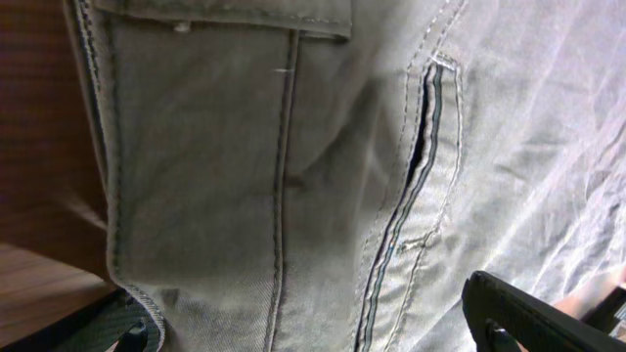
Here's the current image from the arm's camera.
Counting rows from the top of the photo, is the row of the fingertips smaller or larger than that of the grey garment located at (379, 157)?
larger
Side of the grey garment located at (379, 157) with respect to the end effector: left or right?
right
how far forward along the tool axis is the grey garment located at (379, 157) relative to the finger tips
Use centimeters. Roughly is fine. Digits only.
3
